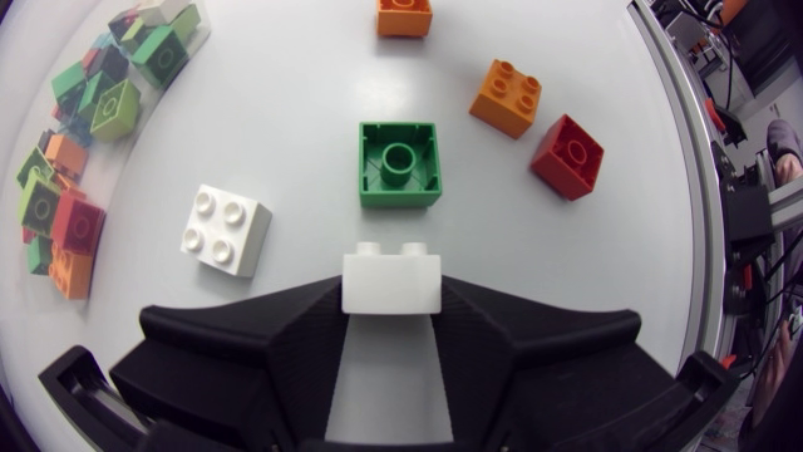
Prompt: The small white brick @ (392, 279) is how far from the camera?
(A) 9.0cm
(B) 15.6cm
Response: A

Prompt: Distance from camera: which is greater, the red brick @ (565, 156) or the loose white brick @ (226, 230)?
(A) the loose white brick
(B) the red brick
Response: B

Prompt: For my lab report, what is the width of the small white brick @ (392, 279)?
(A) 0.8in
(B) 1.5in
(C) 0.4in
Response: A

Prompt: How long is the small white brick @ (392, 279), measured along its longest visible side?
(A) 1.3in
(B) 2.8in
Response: A

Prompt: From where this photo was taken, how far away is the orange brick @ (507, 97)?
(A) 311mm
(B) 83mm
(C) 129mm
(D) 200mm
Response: C

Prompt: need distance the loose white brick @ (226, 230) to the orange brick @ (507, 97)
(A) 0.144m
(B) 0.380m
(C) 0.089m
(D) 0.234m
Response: A

